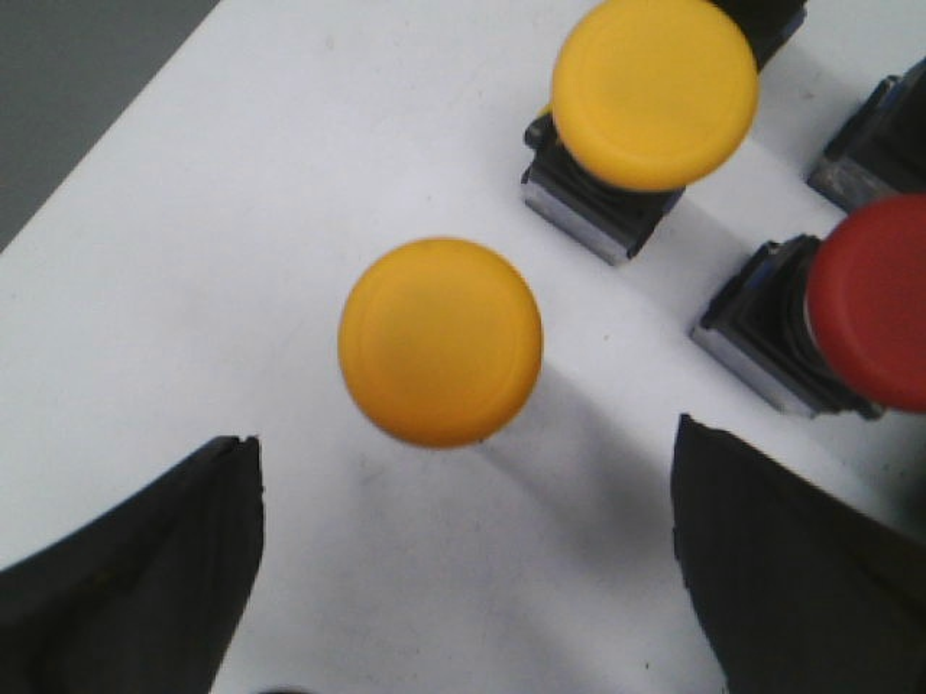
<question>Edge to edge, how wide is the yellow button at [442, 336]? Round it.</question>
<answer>4 centimetres</answer>
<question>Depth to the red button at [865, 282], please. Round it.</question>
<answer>13 centimetres</answer>
